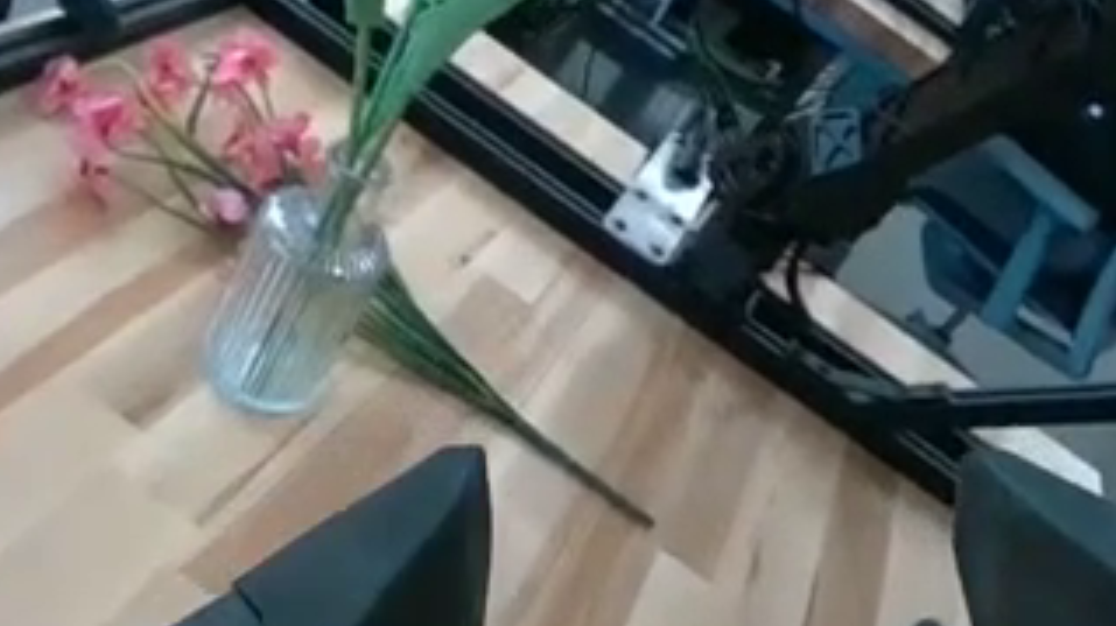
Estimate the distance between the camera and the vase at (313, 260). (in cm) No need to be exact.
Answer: about 46 centimetres
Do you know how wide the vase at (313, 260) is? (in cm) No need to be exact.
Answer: about 5 centimetres
